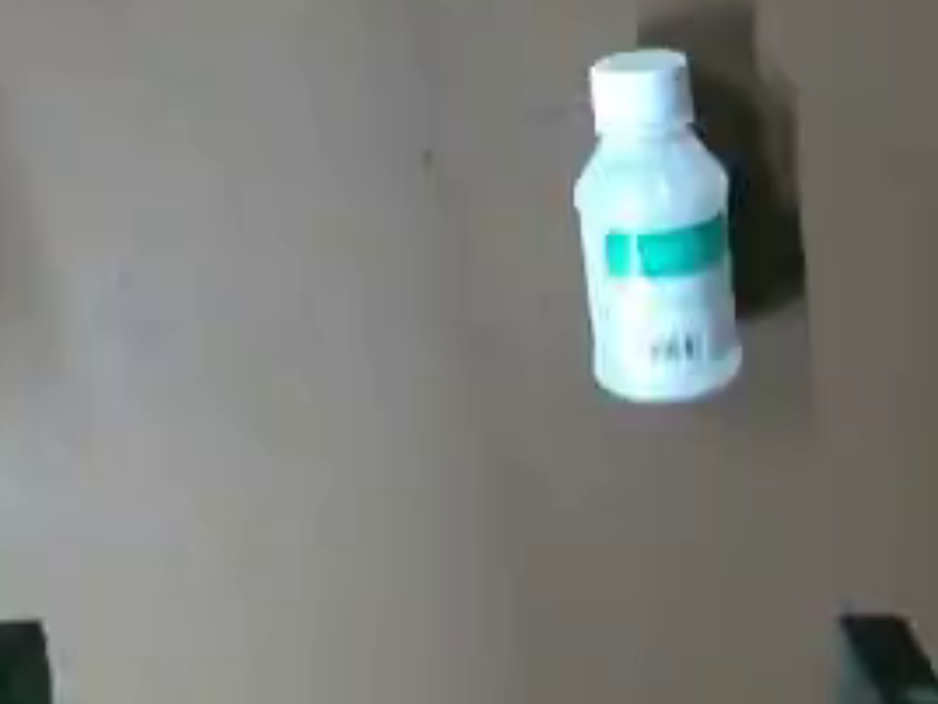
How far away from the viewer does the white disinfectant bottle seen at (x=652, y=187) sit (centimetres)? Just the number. 38.9
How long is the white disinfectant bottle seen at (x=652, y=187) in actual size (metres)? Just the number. 0.103
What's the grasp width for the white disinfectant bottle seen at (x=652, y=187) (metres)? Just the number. 0.043
